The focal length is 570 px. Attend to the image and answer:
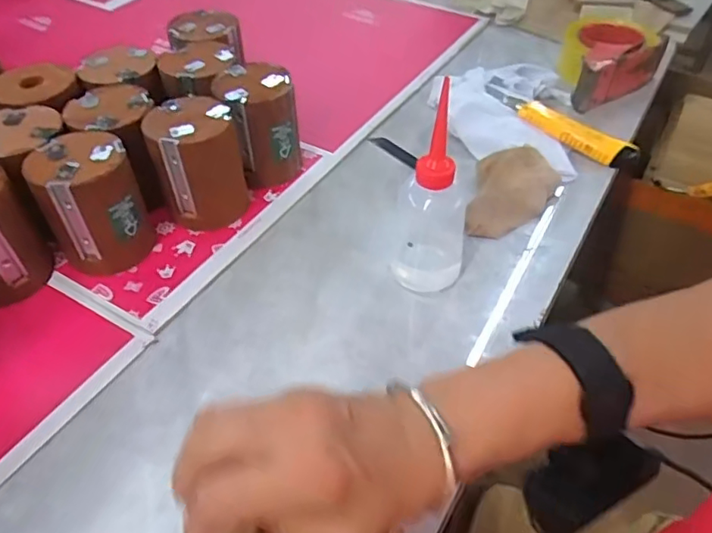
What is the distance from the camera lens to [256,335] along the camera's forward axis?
465 millimetres

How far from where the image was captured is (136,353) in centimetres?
44.7

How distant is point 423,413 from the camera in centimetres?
25.6

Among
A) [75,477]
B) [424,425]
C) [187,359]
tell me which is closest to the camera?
[424,425]

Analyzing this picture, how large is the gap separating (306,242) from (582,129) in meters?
0.331

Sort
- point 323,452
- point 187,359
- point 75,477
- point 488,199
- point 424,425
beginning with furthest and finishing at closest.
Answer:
point 488,199
point 187,359
point 75,477
point 424,425
point 323,452

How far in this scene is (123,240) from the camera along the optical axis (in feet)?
1.608

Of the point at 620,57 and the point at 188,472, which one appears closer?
the point at 188,472

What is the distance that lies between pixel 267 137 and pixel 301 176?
67 millimetres

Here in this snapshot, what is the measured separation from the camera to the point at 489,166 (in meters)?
0.573

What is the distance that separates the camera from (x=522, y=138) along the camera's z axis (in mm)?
633

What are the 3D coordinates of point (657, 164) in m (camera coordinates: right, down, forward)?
(0.491, -0.166, 0.928)

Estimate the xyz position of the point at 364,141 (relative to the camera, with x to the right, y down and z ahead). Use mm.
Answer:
(10, -143, 652)

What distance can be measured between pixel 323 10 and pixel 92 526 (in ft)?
2.602

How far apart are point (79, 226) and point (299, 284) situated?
18.8 cm

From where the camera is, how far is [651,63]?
709 millimetres

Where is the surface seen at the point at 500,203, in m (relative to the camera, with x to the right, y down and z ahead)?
(0.140, -0.061, 0.553)

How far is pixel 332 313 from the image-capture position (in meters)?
0.481

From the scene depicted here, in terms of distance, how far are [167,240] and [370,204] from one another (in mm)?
200

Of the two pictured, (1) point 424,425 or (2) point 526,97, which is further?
(2) point 526,97

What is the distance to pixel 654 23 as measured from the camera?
0.858 meters

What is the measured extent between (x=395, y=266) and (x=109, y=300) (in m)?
0.249

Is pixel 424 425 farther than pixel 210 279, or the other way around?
pixel 210 279
